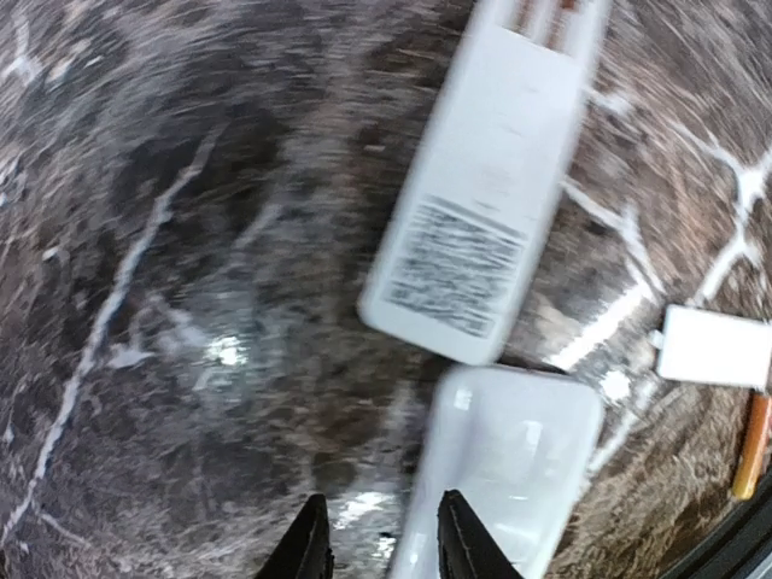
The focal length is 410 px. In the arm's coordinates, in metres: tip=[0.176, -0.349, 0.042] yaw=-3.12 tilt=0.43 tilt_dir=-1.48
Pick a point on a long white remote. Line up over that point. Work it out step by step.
Long white remote: at (462, 246)
Going straight down, the gripper lands at: (387, 464)
Offset right in the picture ≈ 0.019 m
Offset up in the picture ≈ 0.065 m
Picture right, in the arm's axes = (cos(yaw), sin(yaw)) = (cos(-3.12), sin(-3.12)) = (-1.000, -0.022)
Picture up, in the arm's axes = (-sin(yaw), cos(yaw)) = (0.022, -1.000)
Move = offset right × picture right + offset up × picture up = 0.019 × (-1.000, -0.022) + 0.065 × (0.022, -1.000) = (-0.018, -0.065) m
Goal = tip + move = (0.176, -0.349) + (-0.018, -0.065) = (0.158, -0.414) m
Length of the move = √((-0.018)² + (-0.065)²) = 0.067 m
Lined up before moving (within 0.02 m)? 0.067 ≥ 0.02, so no
